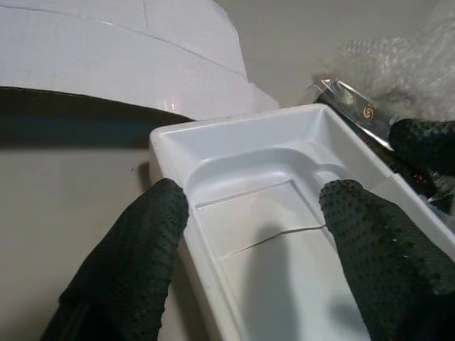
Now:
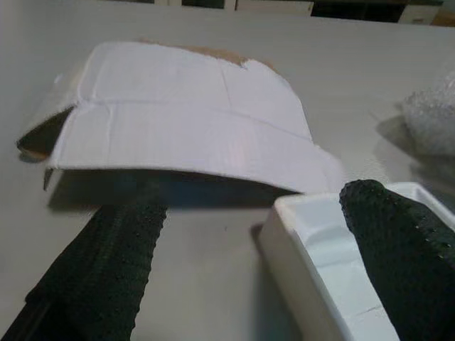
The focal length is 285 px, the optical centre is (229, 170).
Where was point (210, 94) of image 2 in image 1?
[123, 12]
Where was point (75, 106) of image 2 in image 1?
out of view
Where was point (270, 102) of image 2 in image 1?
[200, 30]
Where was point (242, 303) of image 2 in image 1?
hidden
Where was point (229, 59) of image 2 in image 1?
out of view
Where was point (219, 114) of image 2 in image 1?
[132, 36]
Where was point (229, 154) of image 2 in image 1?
[139, 82]
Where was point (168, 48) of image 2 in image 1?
out of view
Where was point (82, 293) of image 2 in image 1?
on the gripper
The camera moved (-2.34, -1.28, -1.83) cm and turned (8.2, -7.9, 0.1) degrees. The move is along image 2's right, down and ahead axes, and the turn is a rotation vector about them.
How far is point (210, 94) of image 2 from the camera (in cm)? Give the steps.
In image 1: (123, 12)
Lens distortion: small
Corrected for the turn = (123, 12) rotated by (-8.2, 7.9, -0.1) degrees = (171, 67)
Disparity in x = 171 - 210 = -39 px
Pixels from centre = 171 - 229 = -58 px
Depth = (focal length × move right - pixels from centre × move ahead) / disparity = (285 × (-2.34) - (-58) × (-1.83)) / (-39) = (-666.9 - 106.14) / (-39) = -773.04 / (-39) = 19.8 cm
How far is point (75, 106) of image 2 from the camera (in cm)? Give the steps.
In image 1: out of view, so can't triangulate
Estimated depth ≈ 15.6 cm
